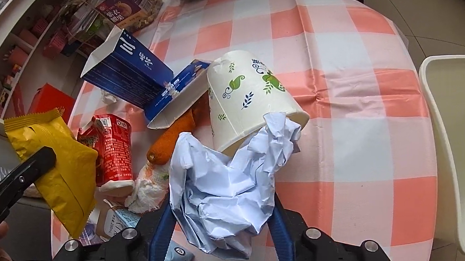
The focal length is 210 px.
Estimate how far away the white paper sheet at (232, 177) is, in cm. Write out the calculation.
Physical size ≈ 5.4 cm
Endpoints: (173, 153), (274, 195)
Size in pixels = sqrt((274 - 173)^2 + (195 - 153)^2) = 109 px
Depth = focal length * physical size / size in pixels = 210 * 5.4 / 109 = 10.4 cm
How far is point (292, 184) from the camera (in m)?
0.163
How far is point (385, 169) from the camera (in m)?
0.131
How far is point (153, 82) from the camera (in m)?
0.223
